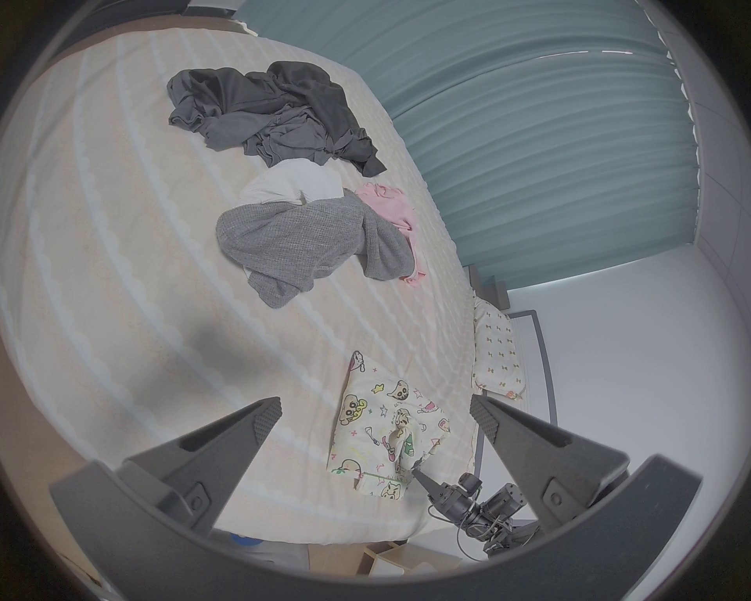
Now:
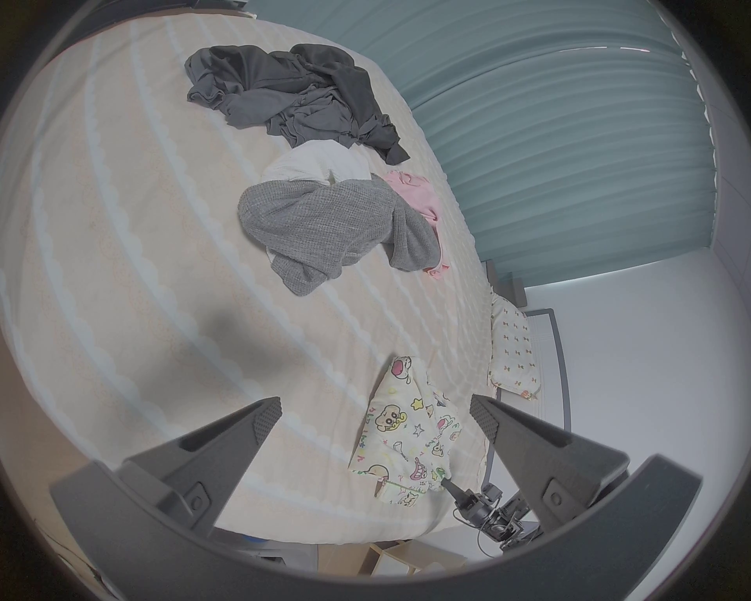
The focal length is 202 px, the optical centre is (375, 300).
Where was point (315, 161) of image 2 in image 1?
[287, 182]
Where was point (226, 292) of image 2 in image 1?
[207, 306]
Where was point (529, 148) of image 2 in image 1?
[508, 154]
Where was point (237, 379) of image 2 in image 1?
[218, 385]
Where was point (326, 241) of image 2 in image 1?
[297, 258]
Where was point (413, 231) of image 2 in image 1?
[385, 242]
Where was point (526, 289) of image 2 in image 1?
[509, 291]
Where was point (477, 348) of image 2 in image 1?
[458, 351]
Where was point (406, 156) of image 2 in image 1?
[383, 168]
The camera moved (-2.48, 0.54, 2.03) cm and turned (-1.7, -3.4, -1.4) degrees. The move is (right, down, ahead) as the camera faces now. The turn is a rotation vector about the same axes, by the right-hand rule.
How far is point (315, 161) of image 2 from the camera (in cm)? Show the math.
Match in image 1: (287, 182)
Lens distortion: too large to triangulate
Depth ≈ 21.5 cm
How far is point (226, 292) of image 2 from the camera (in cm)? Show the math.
Match in image 1: (207, 306)
Lens distortion: too large to triangulate
Depth ≈ 16.9 cm
